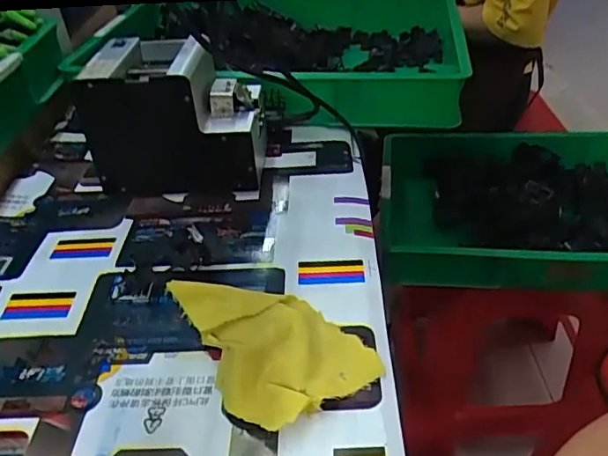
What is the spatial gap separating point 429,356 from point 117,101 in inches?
42.18

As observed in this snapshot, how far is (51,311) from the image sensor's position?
19.81 inches

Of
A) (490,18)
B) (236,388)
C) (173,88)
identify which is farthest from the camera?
(490,18)

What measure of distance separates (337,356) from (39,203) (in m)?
0.40

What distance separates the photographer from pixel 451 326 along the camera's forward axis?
1361mm

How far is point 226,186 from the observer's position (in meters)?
0.62

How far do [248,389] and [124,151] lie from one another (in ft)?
0.99

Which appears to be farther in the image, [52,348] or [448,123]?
[448,123]

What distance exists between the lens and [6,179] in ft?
2.14

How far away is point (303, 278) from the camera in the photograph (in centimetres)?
52.4

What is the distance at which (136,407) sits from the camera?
429 mm

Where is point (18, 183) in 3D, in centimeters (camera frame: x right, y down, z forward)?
(-34.1, -5.3, 66.7)

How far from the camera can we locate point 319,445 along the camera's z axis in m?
0.39

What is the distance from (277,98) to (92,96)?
230 millimetres

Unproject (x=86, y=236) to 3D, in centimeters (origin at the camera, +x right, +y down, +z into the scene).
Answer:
(-22.5, 0.9, 58.0)

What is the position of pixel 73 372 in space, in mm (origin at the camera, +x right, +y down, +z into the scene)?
(-187, 118, 454)

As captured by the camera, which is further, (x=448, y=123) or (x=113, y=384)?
(x=448, y=123)

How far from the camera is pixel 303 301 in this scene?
0.50 meters

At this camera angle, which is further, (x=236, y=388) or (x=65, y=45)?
(x=65, y=45)

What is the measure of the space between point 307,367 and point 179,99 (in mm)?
288

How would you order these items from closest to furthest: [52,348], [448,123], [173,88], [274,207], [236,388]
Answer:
[236,388] < [52,348] < [173,88] < [274,207] < [448,123]

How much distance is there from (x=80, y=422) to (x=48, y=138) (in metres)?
0.45

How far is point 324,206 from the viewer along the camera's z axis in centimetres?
59.7
